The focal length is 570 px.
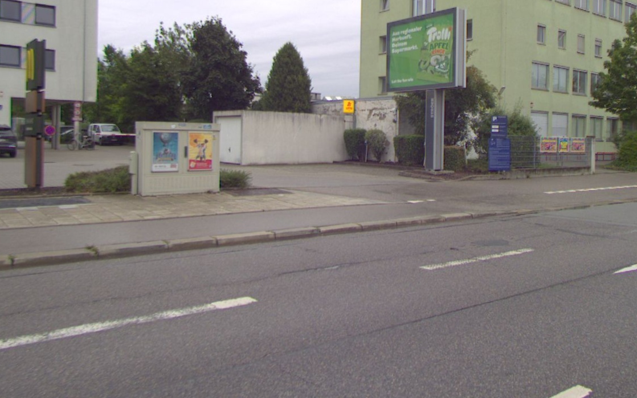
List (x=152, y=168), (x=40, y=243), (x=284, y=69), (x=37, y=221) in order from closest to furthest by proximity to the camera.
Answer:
(x=40, y=243)
(x=37, y=221)
(x=152, y=168)
(x=284, y=69)

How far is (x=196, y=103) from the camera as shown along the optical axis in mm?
35289

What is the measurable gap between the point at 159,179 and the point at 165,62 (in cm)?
4042

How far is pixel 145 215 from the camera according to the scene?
34.3 feet

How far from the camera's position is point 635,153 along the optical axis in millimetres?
29576

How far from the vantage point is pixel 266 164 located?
83.9 feet

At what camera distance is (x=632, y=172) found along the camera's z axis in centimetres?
2672

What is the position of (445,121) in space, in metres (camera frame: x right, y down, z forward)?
(5.34, -3.14, 23.44)

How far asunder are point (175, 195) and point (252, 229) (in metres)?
3.87

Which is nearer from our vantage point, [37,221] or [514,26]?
[37,221]

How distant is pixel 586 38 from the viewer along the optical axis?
42.9 metres

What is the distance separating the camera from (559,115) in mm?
41333

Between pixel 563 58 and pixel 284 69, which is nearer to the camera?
pixel 284 69

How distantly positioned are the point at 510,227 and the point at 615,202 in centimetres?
681

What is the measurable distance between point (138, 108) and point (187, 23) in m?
9.28

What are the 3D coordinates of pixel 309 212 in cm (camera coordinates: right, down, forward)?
(-18, 26, 1159)

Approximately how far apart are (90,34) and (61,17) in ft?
6.94

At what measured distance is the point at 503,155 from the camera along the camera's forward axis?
21.4m

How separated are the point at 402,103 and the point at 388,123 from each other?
161 cm

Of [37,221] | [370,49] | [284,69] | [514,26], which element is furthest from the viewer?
[370,49]

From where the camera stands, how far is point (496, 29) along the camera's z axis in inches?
1449

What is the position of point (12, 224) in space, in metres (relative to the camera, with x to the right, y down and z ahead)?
(-4.82, 0.37, 9.20)

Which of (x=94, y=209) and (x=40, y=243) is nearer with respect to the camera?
(x=40, y=243)
